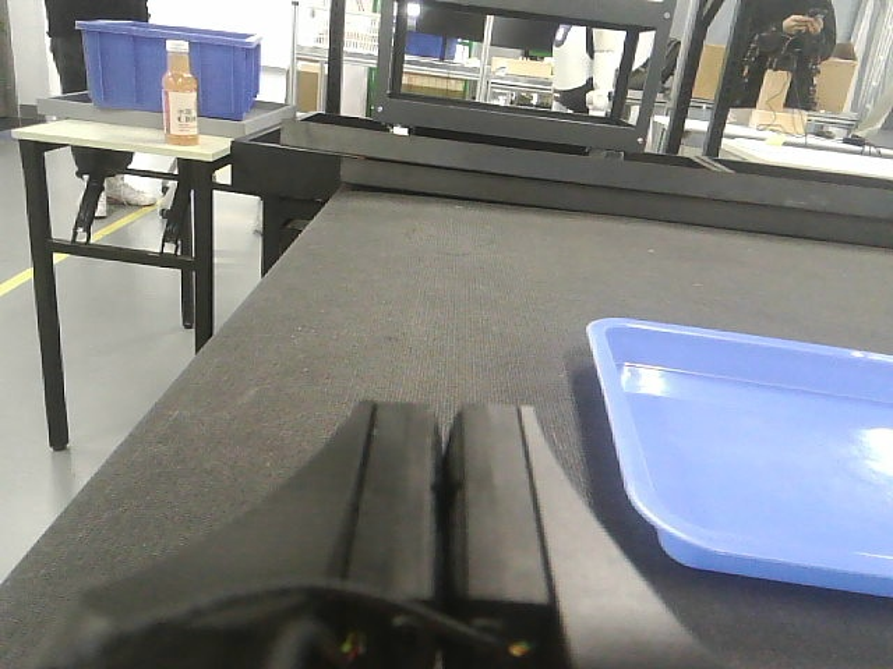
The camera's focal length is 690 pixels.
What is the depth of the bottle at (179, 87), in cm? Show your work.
Real size ≈ 19.9 cm
Endpoints: (178, 40), (181, 143)
Size in pixels = √((181 - 178)² + (143 - 40)²) = 103 px
Depth = focal length × real size / size in pixels = 690 × 19.9 / 103 = 133.3 cm
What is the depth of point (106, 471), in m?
0.350
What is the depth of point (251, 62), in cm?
154.7
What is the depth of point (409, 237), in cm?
81.4
